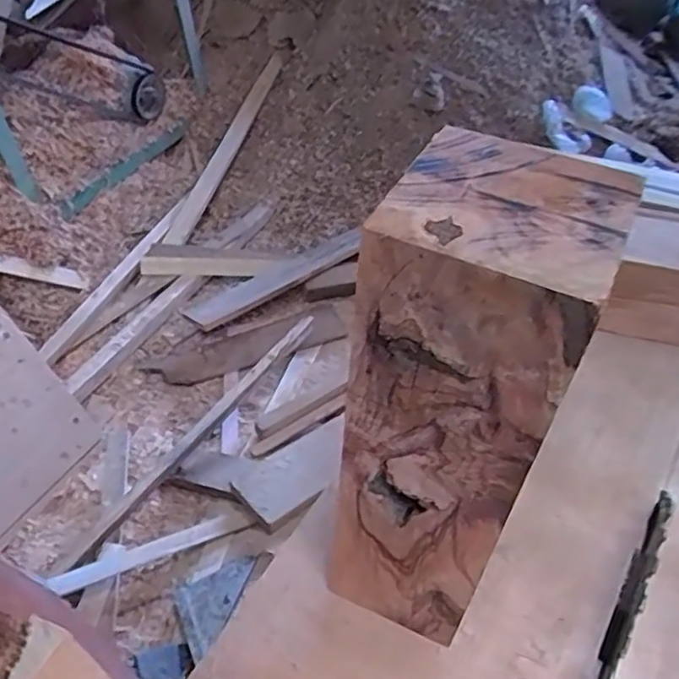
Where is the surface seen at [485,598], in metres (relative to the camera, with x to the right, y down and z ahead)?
(0.115, 0.205, 0.532)

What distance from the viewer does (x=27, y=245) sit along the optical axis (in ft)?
4.966

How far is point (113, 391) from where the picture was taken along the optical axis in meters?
1.519

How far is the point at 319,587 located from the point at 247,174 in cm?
158.4

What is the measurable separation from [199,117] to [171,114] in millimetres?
82

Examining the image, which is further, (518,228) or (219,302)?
(219,302)

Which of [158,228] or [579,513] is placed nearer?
[579,513]

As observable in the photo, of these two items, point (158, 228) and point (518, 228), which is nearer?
point (518, 228)

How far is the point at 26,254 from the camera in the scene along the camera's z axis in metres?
1.507

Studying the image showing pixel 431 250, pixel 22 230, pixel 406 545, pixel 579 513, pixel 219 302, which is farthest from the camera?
pixel 219 302

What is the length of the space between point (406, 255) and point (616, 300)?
0.500 metres

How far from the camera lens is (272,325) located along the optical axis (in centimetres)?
165.4

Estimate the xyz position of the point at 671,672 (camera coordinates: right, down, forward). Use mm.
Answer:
(246, 247, 497)

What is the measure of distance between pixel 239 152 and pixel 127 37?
2.007 feet

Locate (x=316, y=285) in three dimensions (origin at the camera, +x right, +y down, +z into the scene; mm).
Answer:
(-59, -135, 1696)

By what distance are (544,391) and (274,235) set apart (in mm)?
1643

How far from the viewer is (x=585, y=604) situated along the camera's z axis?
532 millimetres

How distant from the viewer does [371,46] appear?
6.516 ft

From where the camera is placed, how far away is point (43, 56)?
1.763m

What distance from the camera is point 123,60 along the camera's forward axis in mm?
1791

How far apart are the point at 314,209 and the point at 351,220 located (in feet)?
0.374

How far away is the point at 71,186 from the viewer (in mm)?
1692

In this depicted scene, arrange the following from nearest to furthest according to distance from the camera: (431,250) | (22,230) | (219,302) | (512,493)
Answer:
(431,250) < (512,493) < (22,230) < (219,302)
